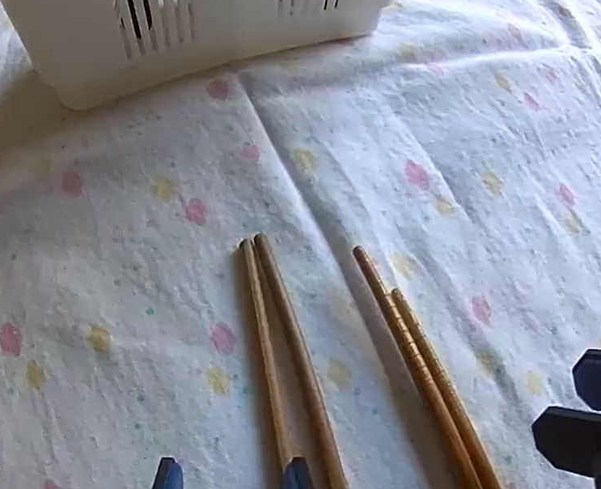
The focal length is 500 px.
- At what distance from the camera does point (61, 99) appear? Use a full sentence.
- Point (61, 99) sits 16.0 centimetres from the camera.
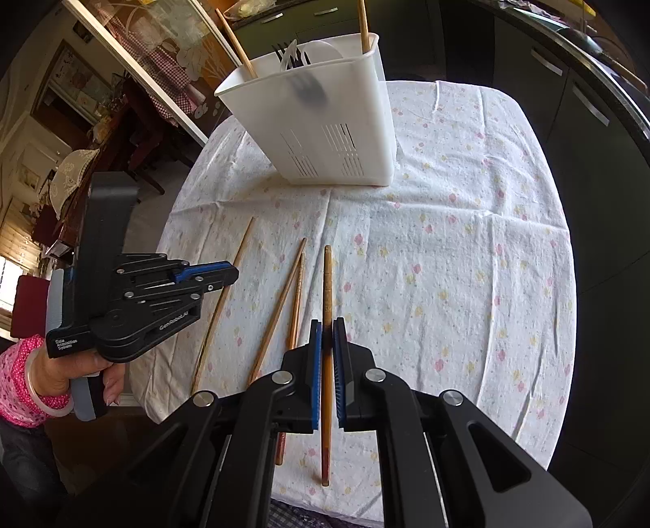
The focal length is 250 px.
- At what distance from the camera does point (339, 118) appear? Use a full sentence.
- Point (339, 118) sits 17.9 centimetres from the camera.
